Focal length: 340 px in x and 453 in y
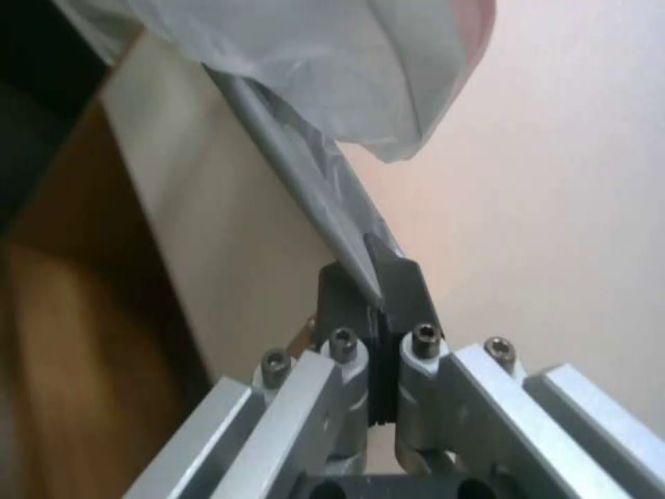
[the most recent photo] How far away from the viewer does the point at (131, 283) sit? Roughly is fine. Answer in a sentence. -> The camera's distance to the point at (131, 283) comes out to 616 millimetres.
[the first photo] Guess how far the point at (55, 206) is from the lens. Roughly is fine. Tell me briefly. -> The point at (55, 206) sits 488 millimetres from the camera.
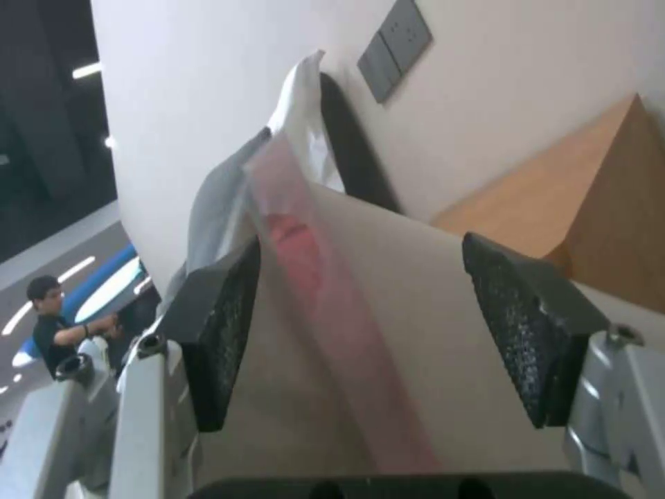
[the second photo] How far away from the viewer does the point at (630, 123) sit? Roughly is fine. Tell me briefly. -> The depth at the point at (630, 123) is 416 millimetres.
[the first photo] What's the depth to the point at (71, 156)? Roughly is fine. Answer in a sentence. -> The distance from the camera to the point at (71, 156) is 462 millimetres.
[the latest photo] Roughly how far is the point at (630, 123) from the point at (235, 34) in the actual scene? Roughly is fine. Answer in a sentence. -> The distance of the point at (630, 123) from the point at (235, 34) is about 942 millimetres.
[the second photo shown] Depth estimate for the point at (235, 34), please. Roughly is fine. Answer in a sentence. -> Along the camera's viewing axis, the point at (235, 34) is 985 millimetres out.
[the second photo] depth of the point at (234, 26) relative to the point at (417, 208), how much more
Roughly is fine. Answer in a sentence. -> The range offset of the point at (234, 26) beyond the point at (417, 208) is 161 millimetres.
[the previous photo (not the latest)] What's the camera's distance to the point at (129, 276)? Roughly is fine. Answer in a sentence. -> As far as I can tell, the point at (129, 276) is 620 millimetres from the camera.
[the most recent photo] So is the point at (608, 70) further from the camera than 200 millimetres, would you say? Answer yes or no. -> Yes.
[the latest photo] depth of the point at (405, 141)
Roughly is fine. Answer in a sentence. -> Looking through the camera, the point at (405, 141) is about 754 millimetres away.
